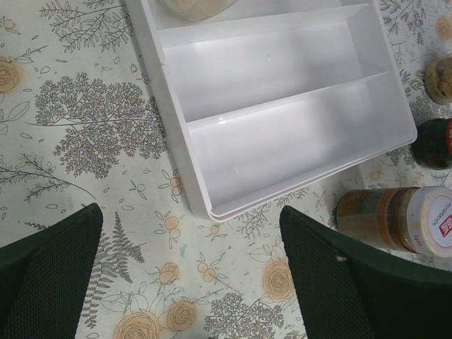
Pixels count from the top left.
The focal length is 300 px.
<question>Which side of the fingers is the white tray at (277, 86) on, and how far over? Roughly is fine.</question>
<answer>9 cm to the right</answer>
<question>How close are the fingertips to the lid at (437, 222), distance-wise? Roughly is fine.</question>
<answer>about 23 cm</answer>
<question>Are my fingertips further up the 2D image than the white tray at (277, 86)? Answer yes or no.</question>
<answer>no</answer>
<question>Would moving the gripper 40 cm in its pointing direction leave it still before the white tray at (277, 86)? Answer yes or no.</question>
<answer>no</answer>
